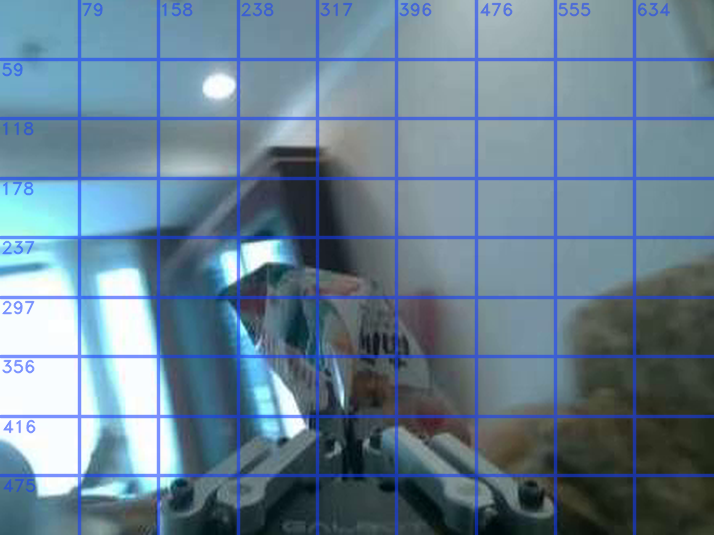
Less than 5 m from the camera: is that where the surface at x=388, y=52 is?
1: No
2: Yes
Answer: 2: Yes
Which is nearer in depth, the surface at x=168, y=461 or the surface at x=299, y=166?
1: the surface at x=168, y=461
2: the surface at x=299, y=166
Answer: 2: the surface at x=299, y=166
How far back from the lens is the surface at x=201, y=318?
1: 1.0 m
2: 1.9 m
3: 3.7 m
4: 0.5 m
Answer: 3: 3.7 m
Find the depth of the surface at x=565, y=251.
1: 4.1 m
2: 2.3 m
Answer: 2: 2.3 m
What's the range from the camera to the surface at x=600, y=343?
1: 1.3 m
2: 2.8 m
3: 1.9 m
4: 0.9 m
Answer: 3: 1.9 m
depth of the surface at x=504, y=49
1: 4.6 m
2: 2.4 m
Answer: 2: 2.4 m
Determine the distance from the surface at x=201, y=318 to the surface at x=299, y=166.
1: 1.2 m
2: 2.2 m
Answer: 1: 1.2 m
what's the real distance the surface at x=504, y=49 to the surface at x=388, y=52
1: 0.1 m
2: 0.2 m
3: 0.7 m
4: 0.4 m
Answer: 3: 0.7 m
